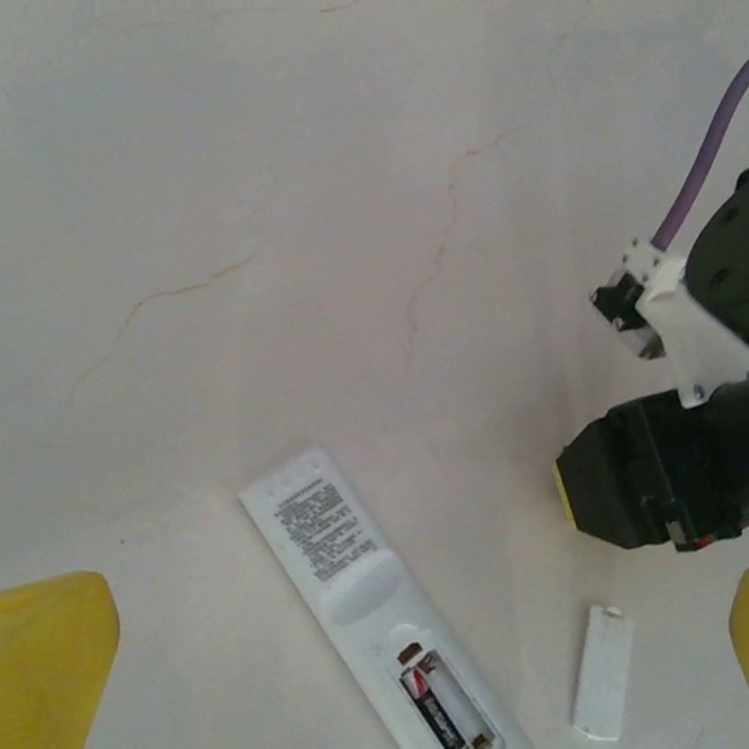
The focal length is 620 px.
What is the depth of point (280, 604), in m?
0.29
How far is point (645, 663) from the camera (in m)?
0.32
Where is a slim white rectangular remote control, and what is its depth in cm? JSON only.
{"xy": [322, 539], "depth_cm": 29.0}
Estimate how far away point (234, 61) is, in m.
0.44
